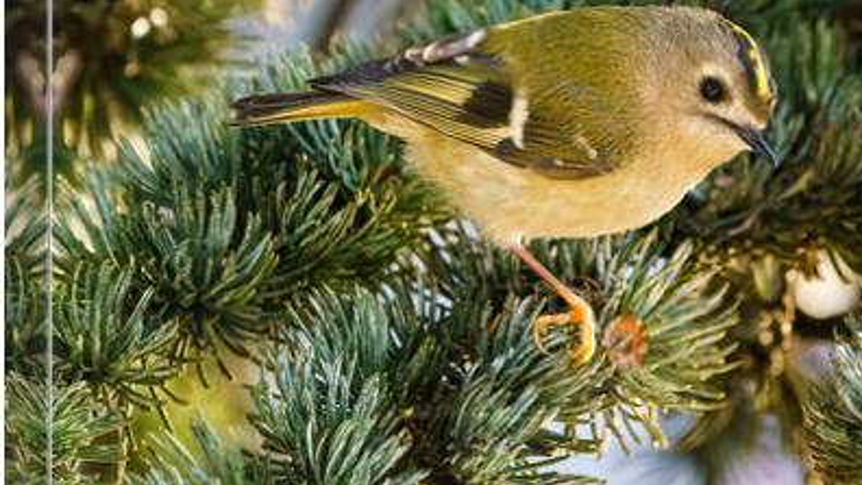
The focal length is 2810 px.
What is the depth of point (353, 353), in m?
0.43
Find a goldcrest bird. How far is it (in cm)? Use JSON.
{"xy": [560, 120], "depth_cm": 46.4}
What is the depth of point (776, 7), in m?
0.52
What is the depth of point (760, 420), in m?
0.55
